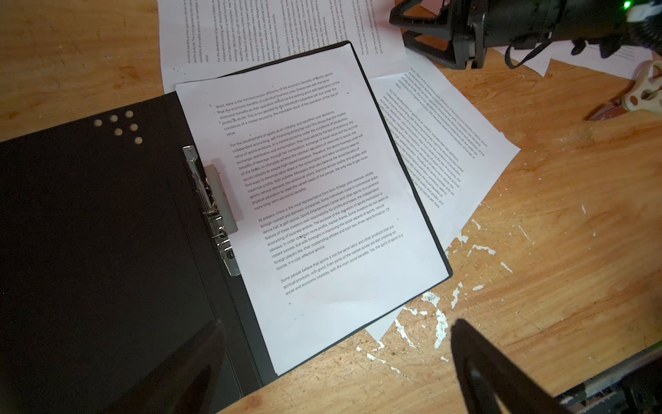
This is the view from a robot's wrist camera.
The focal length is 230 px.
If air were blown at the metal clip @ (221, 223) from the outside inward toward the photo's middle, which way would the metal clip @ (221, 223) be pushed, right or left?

Right

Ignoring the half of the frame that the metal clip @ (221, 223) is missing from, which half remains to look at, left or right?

Left

